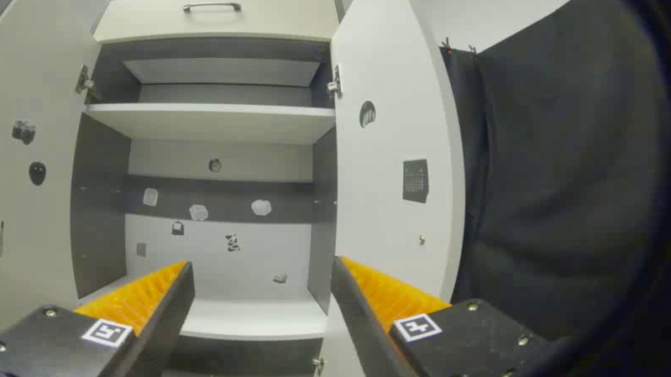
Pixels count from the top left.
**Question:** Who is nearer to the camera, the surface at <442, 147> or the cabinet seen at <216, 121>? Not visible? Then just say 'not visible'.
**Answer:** The surface at <442, 147>.

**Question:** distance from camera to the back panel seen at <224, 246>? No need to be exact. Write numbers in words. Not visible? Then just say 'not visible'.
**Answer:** Sixty-three centimetres.

